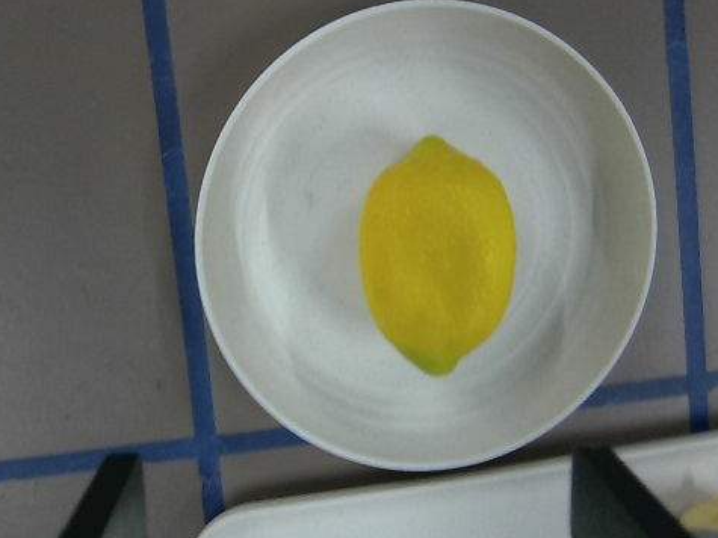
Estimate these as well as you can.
Horizontally, does moving the gripper right lead away from the lemon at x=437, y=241? (yes/no)
Answer:
No.
Does shifting the gripper leftward increase its distance from the bowl at x=393, y=74? (yes/no)
Answer:
Yes.
Compared to the lemon, which way vertically is the bowl at x=393, y=74 in the image, down or up?
Answer:
Up.
Does pushing the gripper 20 centimetres ahead make its fingertips undershoot the bowl at x=393, y=74? (yes/no)
Answer:
No.
